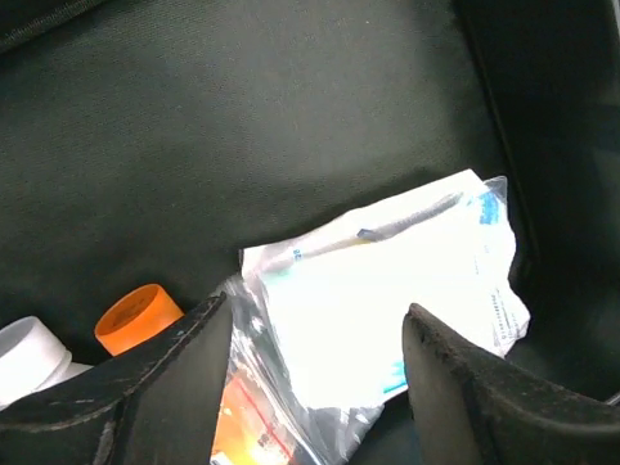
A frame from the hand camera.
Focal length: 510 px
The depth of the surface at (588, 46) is 15.3 centimeters.
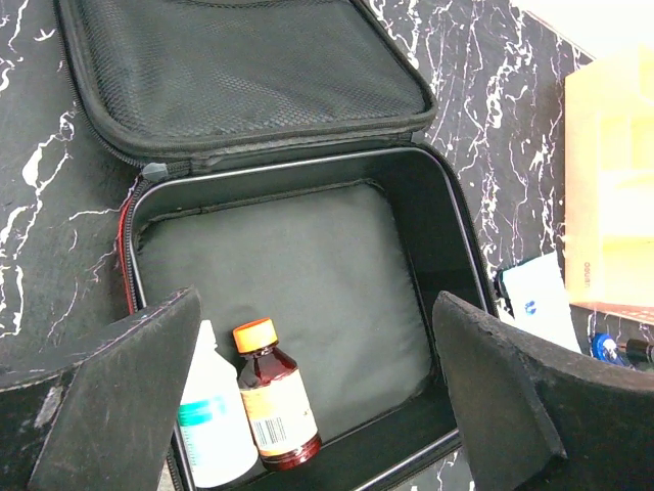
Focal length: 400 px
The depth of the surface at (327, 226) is 35.6 centimeters.
